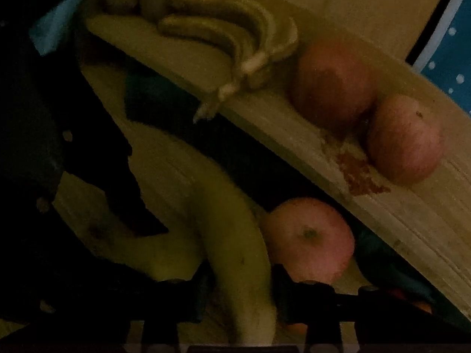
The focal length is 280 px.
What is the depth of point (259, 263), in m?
0.147
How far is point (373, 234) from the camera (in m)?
0.193
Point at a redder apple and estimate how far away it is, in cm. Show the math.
Pixel: (306, 237)
Endpoints: (281, 203), (334, 279)
Span in the image = √((334 - 281)² + (279 - 203)²) = 93 px
Real span ≈ 6.2 cm
Depth = focal length · real span / span in the image = 280 · 6.2 / 93 = 18.7 cm
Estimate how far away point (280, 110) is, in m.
0.214
